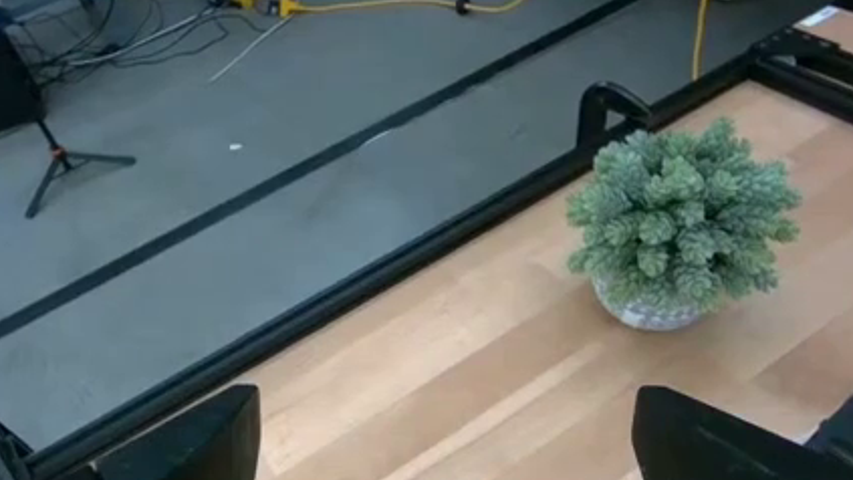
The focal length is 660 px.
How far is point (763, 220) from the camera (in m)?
0.418
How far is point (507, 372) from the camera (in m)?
0.504
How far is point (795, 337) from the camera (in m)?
0.485
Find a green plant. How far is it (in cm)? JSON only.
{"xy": [678, 208], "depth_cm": 42.0}
